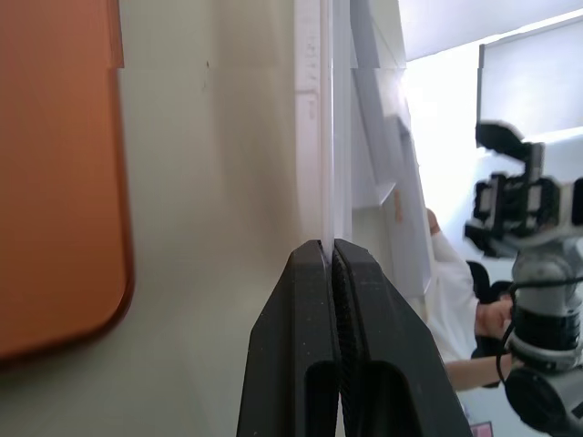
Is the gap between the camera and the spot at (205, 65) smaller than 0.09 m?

No

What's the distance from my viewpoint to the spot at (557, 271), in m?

0.337 m

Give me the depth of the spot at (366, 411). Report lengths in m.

0.062 m

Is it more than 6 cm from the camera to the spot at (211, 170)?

Yes

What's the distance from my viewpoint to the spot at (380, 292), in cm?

7.0 cm

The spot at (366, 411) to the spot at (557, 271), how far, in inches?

14.4 in

